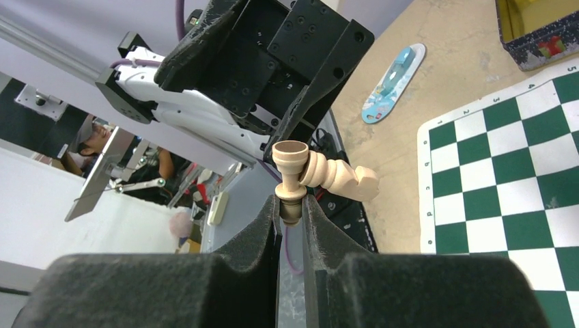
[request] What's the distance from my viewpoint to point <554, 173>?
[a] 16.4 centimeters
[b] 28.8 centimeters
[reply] [b] 28.8 centimeters
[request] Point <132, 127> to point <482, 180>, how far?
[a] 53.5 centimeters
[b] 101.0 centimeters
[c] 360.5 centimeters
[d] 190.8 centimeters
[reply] [b] 101.0 centimeters
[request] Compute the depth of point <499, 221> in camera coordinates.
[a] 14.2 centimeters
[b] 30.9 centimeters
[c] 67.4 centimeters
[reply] [b] 30.9 centimeters
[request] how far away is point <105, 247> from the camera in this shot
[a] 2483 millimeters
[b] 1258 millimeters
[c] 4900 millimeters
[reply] [a] 2483 millimeters
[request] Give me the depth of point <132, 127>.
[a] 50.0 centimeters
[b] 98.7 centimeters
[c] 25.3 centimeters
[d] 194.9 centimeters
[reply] [b] 98.7 centimeters
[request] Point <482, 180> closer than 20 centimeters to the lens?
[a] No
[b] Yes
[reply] [a] No
